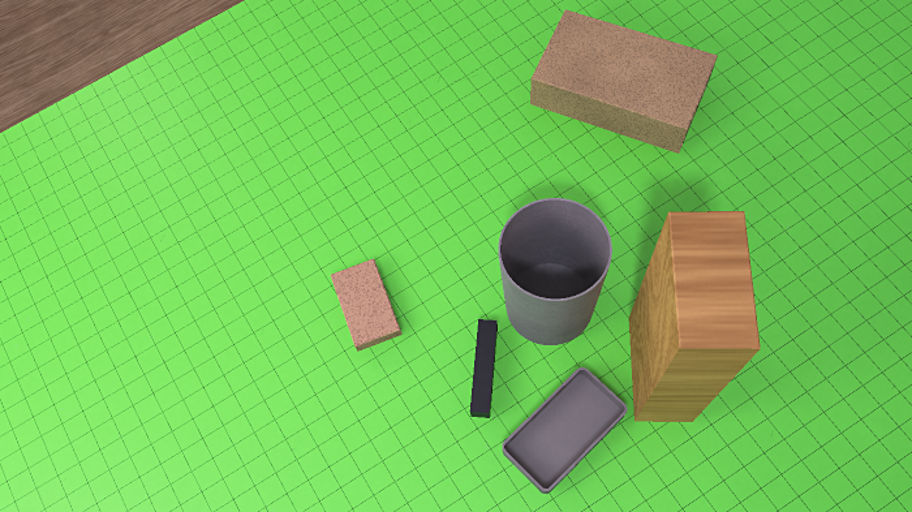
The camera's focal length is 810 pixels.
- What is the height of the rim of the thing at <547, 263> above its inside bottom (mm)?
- 90 millimetres
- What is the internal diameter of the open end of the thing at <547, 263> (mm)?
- 64 millimetres
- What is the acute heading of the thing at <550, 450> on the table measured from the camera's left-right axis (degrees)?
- 44 degrees
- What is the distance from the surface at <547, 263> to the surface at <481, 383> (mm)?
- 102 millimetres
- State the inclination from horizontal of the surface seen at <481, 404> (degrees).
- 0 degrees
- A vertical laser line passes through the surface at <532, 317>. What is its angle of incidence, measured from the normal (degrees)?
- 88 degrees
